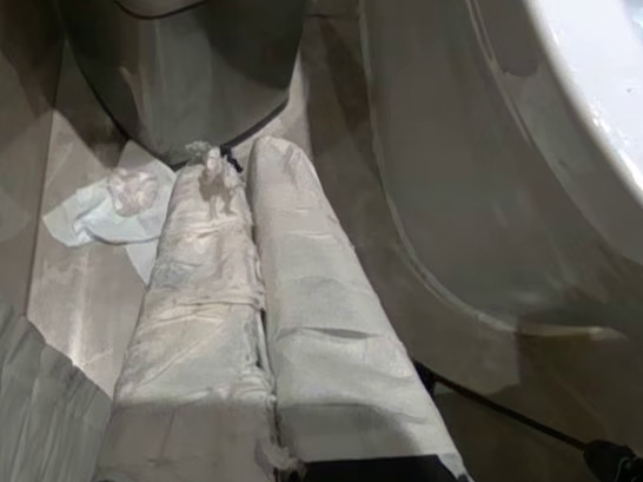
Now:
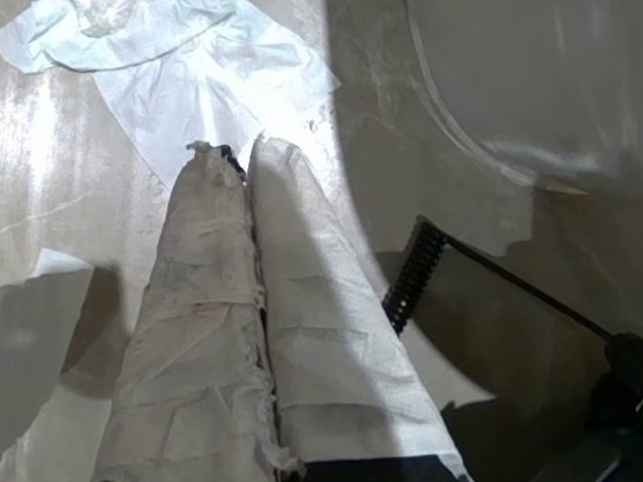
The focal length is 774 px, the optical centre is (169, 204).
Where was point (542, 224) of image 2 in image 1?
[525, 365]
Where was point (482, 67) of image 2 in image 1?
[445, 223]
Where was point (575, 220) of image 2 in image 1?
[551, 359]
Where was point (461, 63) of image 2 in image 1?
[429, 223]
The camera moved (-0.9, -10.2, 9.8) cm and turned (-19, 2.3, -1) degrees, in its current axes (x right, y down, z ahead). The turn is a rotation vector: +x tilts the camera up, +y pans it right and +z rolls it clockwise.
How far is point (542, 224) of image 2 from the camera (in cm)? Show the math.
Match in image 1: (525, 365)
Lens distortion: small
Without the rotation = (525, 365) rotated by (19, -2.3, 1) degrees = (483, 111)
Parallax in y = 111 - 224 = -113 px
Pixels from centre = 111 - 204 = -93 px
Depth = (focal length * move down - pixels from centre * move ahead) / parallax = (774 * (-10.2) - (-93) * 9.8) / (-113) = (-7894.8 - (-911.4)) / (-113) = -6983.4 / (-113) = 61.8 cm
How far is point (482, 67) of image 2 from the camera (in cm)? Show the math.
Match in image 1: (445, 223)
Lens distortion: small
Without the rotation = (445, 223) rotated by (19, -2.3, 1) degrees = (424, -35)
Parallax in y = -35 - 67 = -102 px
Pixels from centre = -35 - 204 = -239 px
Depth = (focal length * move down - pixels from centre * move ahead) / parallax = (774 * (-10.2) - (-239) * 9.8) / (-102) = (-7894.8 - (-2342.2)) / (-102) = -5552.6 / (-102) = 54.4 cm
